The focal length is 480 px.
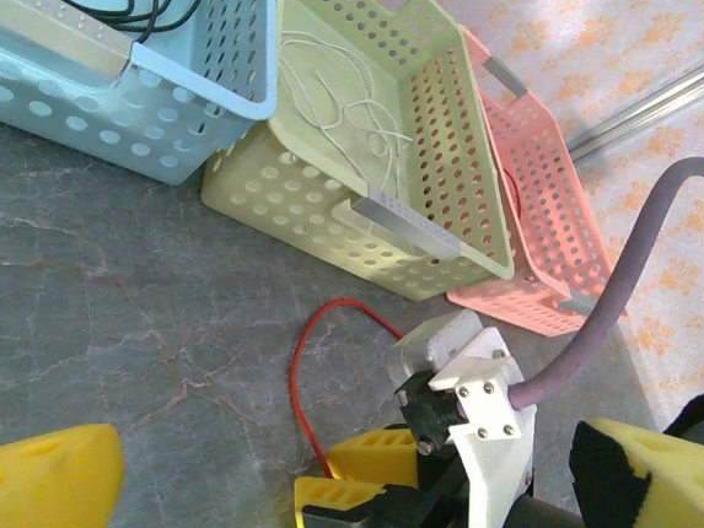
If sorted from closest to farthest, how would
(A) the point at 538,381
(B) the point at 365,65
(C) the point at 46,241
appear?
(A) the point at 538,381 < (C) the point at 46,241 < (B) the point at 365,65

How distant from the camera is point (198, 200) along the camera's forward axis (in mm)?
276

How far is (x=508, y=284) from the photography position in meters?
0.386

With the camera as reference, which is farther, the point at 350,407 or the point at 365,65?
the point at 365,65

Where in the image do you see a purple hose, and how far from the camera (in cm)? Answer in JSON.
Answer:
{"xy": [621, 291], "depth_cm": 14.6}

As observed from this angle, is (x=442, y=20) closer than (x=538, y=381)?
No

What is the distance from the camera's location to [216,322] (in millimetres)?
252

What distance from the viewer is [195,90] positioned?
0.189 m

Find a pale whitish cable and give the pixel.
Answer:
[342, 102]

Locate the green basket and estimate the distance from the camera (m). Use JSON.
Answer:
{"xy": [320, 217], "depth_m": 0.280}

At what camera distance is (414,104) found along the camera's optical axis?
1.592 feet

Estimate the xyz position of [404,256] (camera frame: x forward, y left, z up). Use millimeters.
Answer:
(315, -34, 5)

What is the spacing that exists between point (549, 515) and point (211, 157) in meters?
0.231

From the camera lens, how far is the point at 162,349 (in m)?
0.226

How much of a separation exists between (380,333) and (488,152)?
17.5 centimetres

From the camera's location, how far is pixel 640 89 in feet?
2.514

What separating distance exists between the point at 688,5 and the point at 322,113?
565 mm

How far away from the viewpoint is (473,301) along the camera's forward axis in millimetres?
419

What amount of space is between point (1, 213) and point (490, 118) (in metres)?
0.544

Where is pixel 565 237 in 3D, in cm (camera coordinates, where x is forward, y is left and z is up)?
(56.0, -24.5, 3.0)
